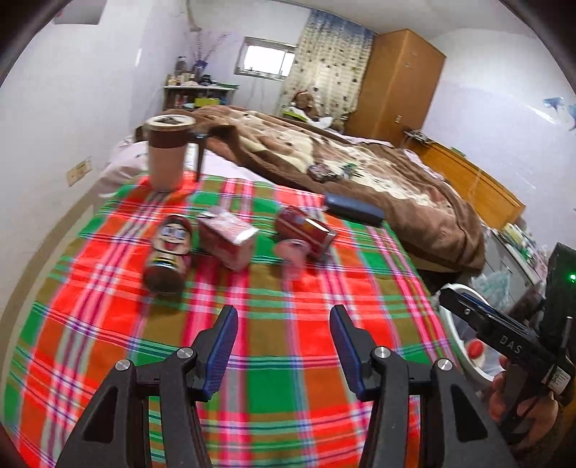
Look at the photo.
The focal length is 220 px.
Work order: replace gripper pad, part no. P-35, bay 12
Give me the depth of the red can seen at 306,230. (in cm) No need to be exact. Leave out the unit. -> 30
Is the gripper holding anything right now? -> No, the black fingers are open with nothing between them.
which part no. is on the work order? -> The part number is P-35.
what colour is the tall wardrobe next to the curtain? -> It's brown.
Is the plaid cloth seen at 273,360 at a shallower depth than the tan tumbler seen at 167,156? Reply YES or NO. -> YES.
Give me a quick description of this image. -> A bedroom scene with cans, a tumbler and a few other small items on a checked cloth, a bed behind them, and black gripper fingers in the foreground.
